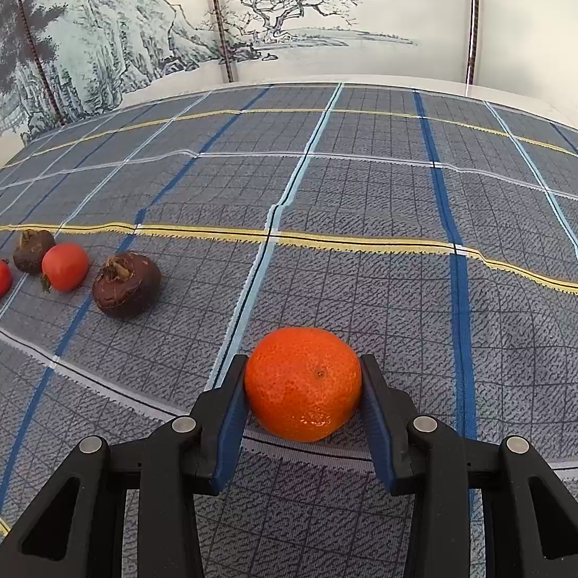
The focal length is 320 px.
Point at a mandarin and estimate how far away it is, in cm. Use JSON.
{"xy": [303, 383], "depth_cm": 9.7}
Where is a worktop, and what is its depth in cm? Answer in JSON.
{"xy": [405, 239], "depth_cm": 17.5}
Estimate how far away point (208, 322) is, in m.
0.152
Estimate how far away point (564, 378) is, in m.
0.103
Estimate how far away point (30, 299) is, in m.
0.176
